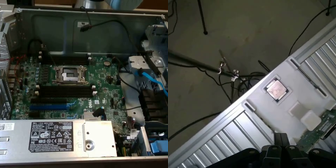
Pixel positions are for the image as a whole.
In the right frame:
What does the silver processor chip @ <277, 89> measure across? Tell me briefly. Best guess: 2 inches.
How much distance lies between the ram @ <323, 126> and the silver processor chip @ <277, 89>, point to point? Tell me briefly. I get 6 inches.
